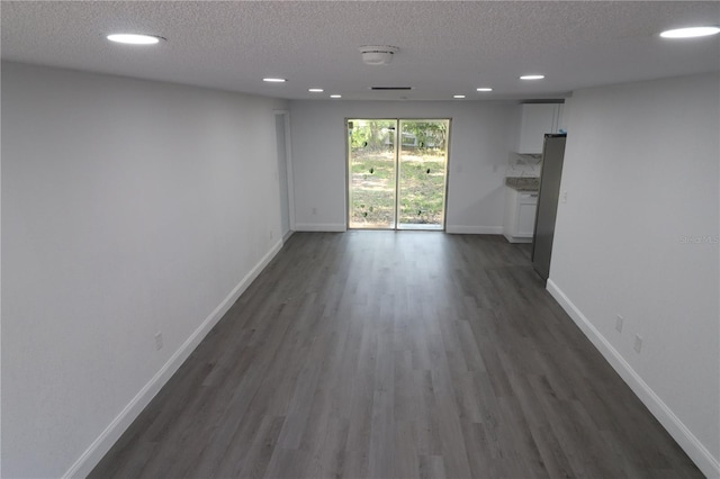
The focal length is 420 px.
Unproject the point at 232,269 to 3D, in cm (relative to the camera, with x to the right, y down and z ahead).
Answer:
(-143, 33, 470)

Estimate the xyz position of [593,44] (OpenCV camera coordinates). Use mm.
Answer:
(795, -665, 1435)

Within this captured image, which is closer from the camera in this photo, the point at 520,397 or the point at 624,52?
the point at 624,52

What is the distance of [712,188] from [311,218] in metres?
6.07

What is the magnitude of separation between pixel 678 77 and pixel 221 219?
3944 millimetres

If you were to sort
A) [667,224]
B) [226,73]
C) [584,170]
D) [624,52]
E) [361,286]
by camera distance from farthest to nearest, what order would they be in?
[361,286], [584,170], [667,224], [226,73], [624,52]

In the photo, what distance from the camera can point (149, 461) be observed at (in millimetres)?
2551

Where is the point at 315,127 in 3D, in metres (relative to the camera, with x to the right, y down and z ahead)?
(-0.77, -1.94, 7.29)

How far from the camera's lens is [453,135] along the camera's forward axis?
7.18 metres

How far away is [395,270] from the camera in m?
5.79

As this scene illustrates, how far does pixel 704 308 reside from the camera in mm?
2490

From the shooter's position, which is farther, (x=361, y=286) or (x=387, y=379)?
(x=361, y=286)

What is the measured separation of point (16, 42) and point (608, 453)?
3510 millimetres

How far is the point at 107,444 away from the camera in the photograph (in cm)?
262

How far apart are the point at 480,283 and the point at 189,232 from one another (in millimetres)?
3516

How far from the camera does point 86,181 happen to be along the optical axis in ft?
7.77

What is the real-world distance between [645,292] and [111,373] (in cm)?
372

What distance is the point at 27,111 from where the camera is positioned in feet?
6.47

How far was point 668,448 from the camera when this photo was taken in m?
2.65

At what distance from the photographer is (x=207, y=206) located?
4.00 meters

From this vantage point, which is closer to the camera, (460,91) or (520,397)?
(520,397)

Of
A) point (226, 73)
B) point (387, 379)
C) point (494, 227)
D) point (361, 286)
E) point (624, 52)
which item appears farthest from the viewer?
point (494, 227)

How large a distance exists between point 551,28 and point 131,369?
307cm
